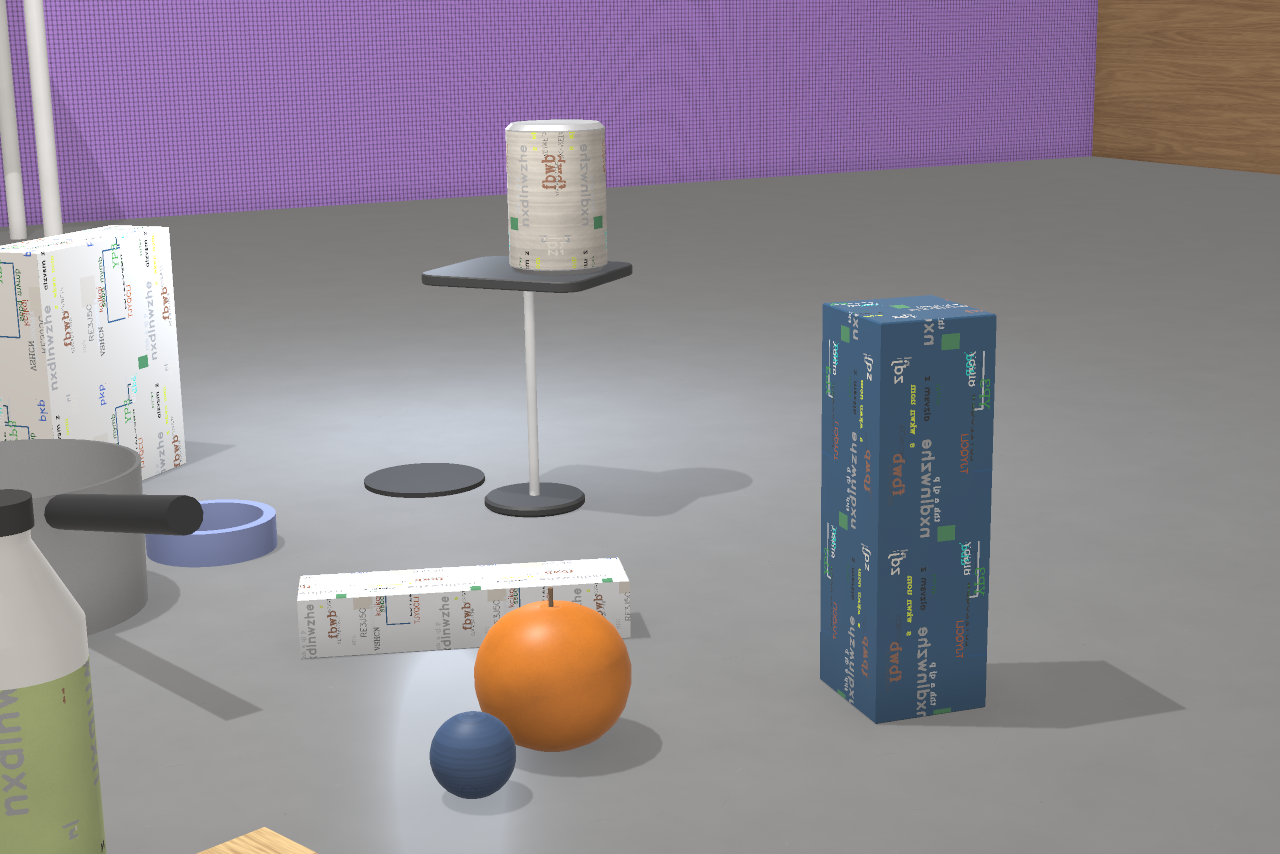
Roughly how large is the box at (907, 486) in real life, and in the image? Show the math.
Actual size ≈ 22.9 cm
Edges: (906, 718), (909, 297)
Size in the image = √((909 - 906)² + (718 - 297)²) = 421 px
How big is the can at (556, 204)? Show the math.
Actual size ≈ 11.2 cm
Edges: (554, 120), (559, 274)
Size in the image = √((559 - 554)² + (274 - 120)²) = 154 px
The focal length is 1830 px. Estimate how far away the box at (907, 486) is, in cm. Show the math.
Depth = focal length × actual size / size in the image = 1830 × 22.9 / 421 = 99.5 cm
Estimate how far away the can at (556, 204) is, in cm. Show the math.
Depth = focal length × actual size / size in the image = 1830 × 11.2 / 154 = 133.1 cm
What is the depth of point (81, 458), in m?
1.26
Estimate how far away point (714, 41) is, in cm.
394.5
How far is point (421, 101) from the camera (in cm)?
367.5
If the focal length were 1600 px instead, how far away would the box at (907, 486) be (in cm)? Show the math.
Depth = focal length × actual size / size in the image = 1600 × 22.9 / 421 = 87.0 cm
